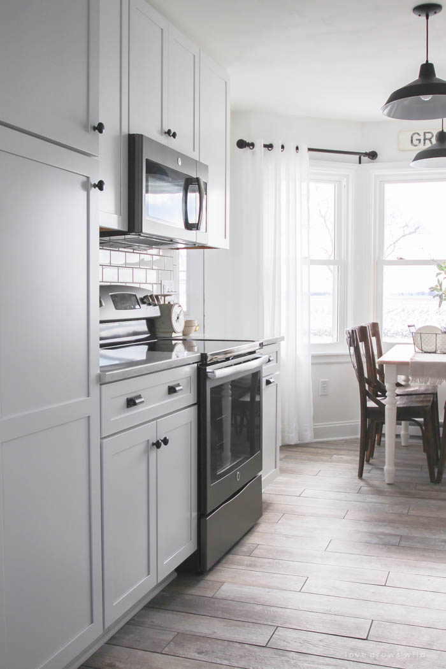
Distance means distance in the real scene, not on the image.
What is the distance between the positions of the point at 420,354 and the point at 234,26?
222 centimetres

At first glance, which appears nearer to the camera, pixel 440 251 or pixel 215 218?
pixel 215 218

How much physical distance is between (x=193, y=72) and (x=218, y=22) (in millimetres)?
267

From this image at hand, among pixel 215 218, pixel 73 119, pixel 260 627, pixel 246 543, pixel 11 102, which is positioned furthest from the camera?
pixel 215 218

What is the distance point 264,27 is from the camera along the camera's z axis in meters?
3.18

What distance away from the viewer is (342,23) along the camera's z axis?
10.3 ft

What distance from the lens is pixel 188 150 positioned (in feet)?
10.4

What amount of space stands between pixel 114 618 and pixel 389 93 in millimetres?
3801

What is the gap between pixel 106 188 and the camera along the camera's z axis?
7.97 ft

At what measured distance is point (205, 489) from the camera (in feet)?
8.32

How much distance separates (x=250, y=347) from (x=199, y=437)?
647 mm

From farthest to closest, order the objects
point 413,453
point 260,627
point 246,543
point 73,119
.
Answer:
point 413,453
point 246,543
point 260,627
point 73,119

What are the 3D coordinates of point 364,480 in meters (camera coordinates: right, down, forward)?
(0.89, 0.92, 3.91)

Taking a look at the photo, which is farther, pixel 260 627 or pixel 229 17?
pixel 229 17

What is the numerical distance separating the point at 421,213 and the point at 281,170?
127 cm

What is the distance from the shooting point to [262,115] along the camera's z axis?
15.6 feet

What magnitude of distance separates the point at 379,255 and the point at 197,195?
2.48m

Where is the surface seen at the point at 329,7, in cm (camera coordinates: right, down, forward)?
(51, -156, 294)

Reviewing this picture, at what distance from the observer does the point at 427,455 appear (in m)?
3.84

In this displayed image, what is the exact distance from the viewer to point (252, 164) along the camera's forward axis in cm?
465

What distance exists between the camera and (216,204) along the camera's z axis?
358 cm

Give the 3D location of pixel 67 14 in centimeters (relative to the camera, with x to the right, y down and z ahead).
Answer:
(-43, -89, 173)

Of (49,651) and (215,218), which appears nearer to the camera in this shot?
(49,651)
